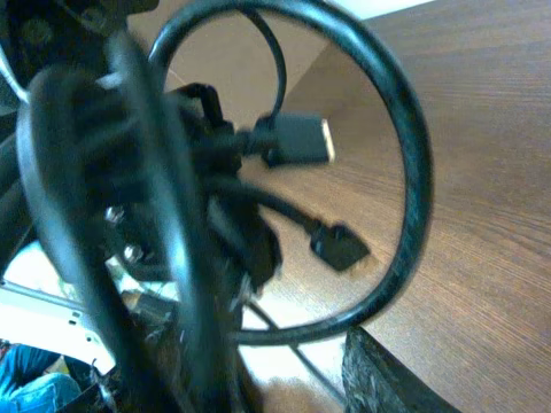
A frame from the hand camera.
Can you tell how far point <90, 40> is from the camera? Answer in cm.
13.1 centimetres.
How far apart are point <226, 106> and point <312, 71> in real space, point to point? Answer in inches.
9.8 inches.
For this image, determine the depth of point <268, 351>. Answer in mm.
517 millimetres.
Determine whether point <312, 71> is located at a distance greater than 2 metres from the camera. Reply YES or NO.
NO.
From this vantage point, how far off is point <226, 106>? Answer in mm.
987 millimetres.
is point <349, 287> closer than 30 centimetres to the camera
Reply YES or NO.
NO.
